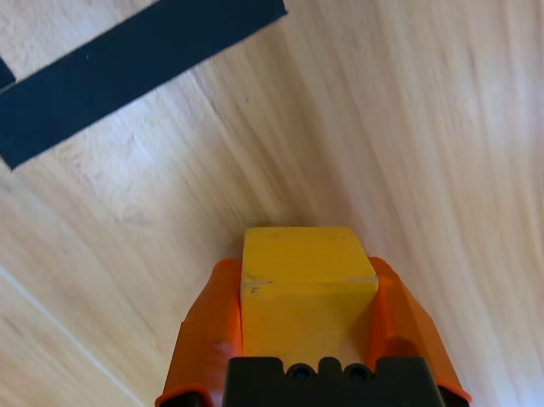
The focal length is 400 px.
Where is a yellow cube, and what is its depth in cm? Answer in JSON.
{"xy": [310, 281], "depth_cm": 11.6}
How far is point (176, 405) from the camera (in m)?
0.089
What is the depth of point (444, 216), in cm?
16.2
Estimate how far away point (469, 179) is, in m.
0.157
